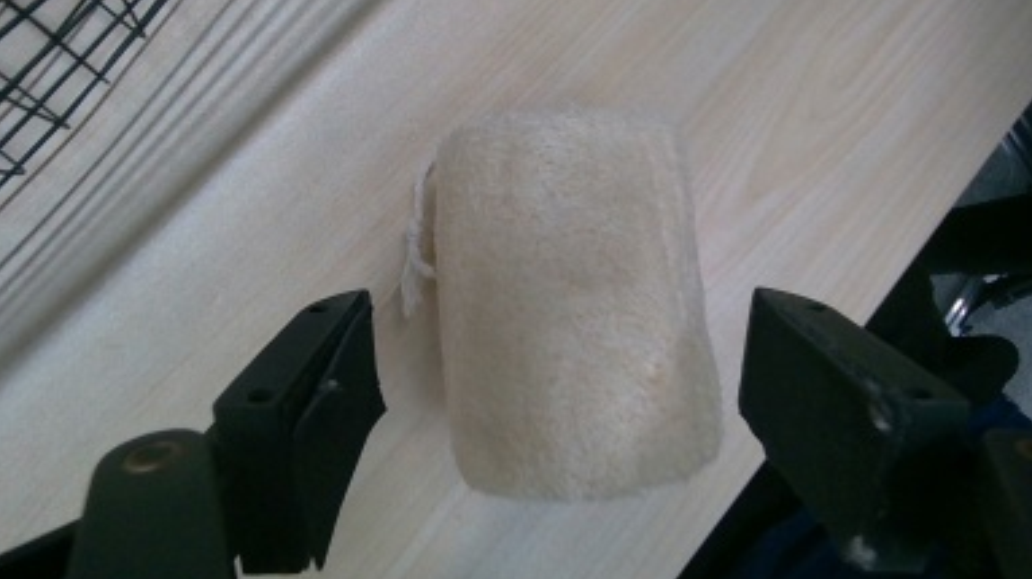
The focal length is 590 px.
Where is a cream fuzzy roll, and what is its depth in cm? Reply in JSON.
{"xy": [580, 372], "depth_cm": 11.4}
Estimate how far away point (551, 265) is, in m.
0.113
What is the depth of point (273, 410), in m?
0.059
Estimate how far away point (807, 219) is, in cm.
20.3
